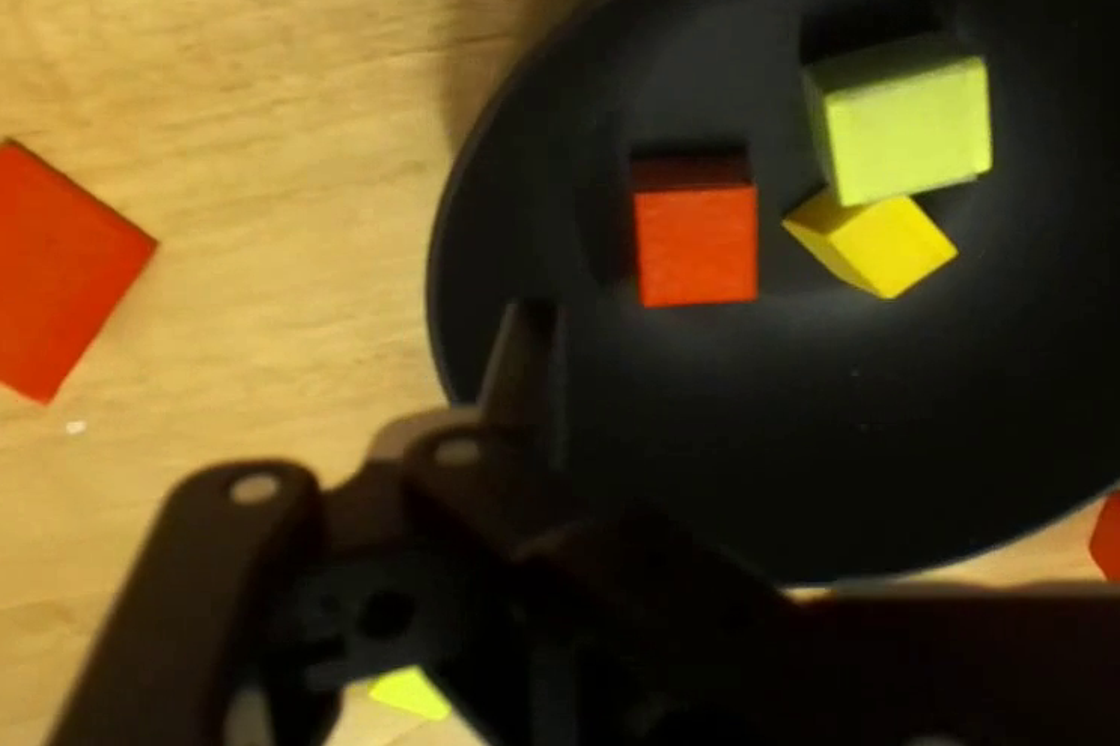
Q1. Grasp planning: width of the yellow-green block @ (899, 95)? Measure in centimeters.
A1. 3.7 centimeters

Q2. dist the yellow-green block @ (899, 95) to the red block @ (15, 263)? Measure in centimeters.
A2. 19.3 centimeters

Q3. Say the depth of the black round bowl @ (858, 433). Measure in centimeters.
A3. 28.6 centimeters

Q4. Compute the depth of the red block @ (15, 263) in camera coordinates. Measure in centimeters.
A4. 24.0 centimeters

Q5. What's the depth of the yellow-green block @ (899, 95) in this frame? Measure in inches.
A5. 8.9 inches

